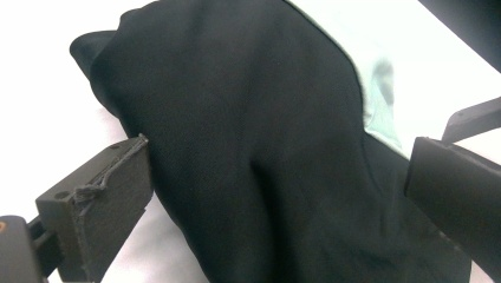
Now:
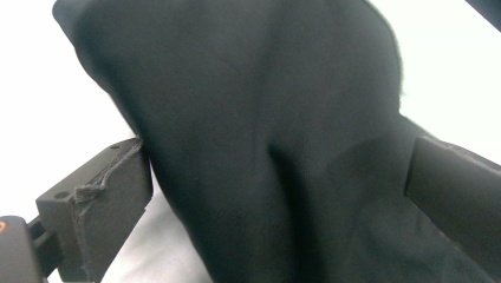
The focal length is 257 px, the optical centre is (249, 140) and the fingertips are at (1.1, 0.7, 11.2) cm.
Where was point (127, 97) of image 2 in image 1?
[133, 123]
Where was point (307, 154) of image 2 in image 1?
[282, 169]
